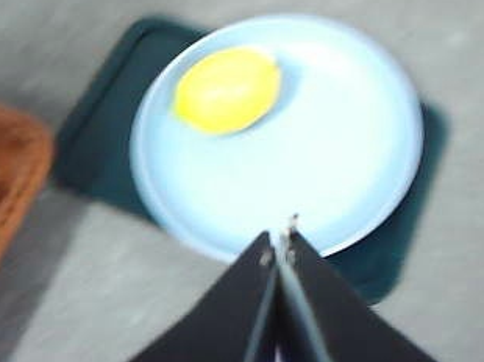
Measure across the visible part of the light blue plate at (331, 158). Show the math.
Physical size ≈ 20.2 cm
Opposite edges: (131, 143), (421, 129)
Size in pixels = √((421 - 131)² + (143 - 129)²) = 290 px
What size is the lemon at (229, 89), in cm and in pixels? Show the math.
Physical size ≈ 7.2 cm
Opposite edges: (193, 126), (265, 53)
Size in pixels = √((265 - 193)² + (126 - 53)²) = 103 px
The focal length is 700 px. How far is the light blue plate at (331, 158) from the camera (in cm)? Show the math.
Depth = focal length · physical size / size in pixels = 700 · 20.2 / 290 = 48.8 cm
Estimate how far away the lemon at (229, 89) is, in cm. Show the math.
Depth = focal length · physical size / size in pixels = 700 · 7.2 / 103 = 48.9 cm
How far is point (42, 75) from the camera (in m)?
0.560
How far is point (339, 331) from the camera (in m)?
0.091
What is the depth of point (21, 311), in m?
0.464
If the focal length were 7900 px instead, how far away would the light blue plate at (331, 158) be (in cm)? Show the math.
Depth = focal length · physical size / size in pixels = 7900 · 20.2 / 290 = 550.3 cm
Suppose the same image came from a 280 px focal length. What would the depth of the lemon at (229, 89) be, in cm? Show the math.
Depth = focal length · physical size / size in pixels = 280 · 7.2 / 103 = 19.6 cm
